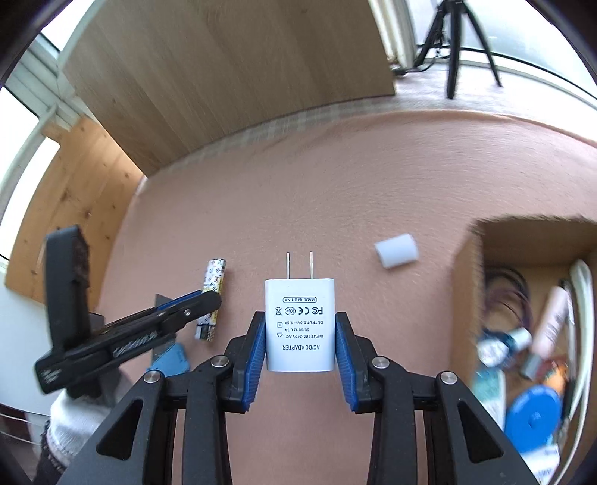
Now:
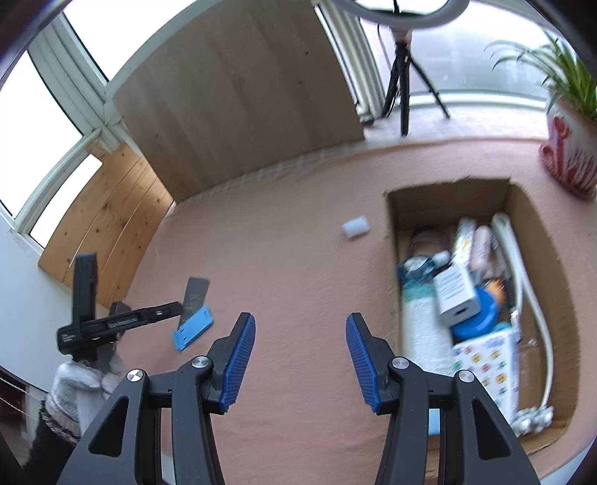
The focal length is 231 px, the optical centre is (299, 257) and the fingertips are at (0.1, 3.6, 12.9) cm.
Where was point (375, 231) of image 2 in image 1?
[428, 260]
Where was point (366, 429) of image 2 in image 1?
out of view
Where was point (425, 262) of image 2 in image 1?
[503, 349]
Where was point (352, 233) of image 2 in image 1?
[392, 262]
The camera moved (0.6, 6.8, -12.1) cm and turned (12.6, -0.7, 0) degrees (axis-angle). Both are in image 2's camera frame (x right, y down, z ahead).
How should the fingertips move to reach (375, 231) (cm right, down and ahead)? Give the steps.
In image 1: (428, 260)
Lens distortion: large, but it mostly cancels out here
Without the rotation = (428, 260) rotated by (-12.6, 0.7, 0) degrees = (435, 312)
Parallax in y = 312 - 231 = 81 px
Pixels from centre = 312 - 257 = 55 px
Depth = (focal length * move down - pixels from centre * move ahead) / parallax = (231 * 6.8 - 55 * (-12.1)) / 81 = (1570.8 - (-665.5)) / 81 = 2236.3 / 81 = 27.6 cm
Right of the camera ~ 9.5 cm
Down from the camera ~ -3.3 cm
Offset = (right, down, depth) - fingertips = (9.5, -3.3, 27.6) - (0.1, 3.6, 12.9) = (9.4, -6.9, 14.7) cm
Would the fingertips close on that exact spot? no
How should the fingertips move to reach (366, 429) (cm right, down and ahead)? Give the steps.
In image 1: out of view, so can't triangulate
Depth by eye ~ 15.7 cm
Right of the camera ~ 5.9 cm
Down from the camera ~ 15.3 cm
Offset = (right, down, depth) - fingertips = (5.9, 15.3, 15.7) - (0.1, 3.6, 12.9) = (5.8, 11.7, 2.8) cm
Would the fingertips close on that exact spot? no
